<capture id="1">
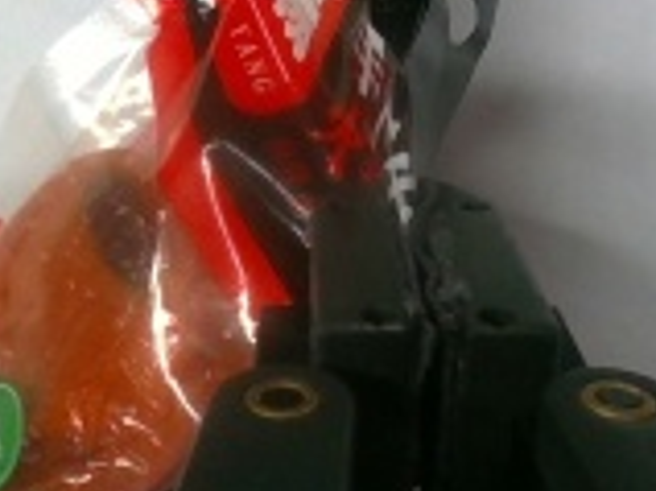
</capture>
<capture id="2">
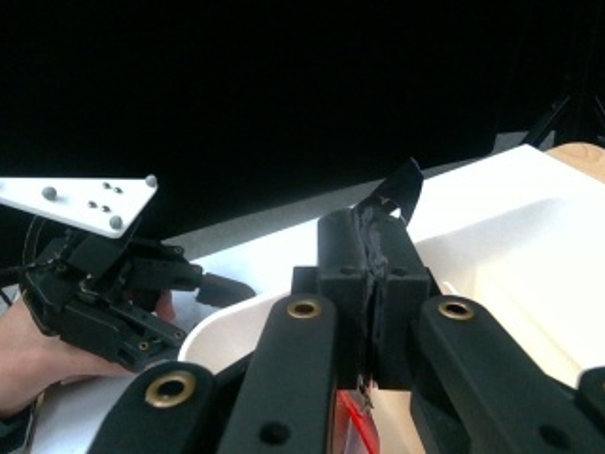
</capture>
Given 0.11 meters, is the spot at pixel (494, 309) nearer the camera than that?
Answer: no
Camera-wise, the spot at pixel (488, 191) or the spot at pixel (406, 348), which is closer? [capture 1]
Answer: spot at pixel (406, 348)
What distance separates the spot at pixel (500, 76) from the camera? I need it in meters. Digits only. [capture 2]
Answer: 1.257
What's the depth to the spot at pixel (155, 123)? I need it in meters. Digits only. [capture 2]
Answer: 1.097
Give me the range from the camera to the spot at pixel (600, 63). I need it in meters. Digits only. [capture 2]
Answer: 1.151
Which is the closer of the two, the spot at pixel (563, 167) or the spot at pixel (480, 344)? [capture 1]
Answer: spot at pixel (480, 344)
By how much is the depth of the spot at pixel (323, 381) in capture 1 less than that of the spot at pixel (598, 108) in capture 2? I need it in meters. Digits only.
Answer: 1.133
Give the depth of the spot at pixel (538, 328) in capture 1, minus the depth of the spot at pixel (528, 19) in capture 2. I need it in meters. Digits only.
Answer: -1.094
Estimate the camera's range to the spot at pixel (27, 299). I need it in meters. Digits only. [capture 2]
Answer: 0.247
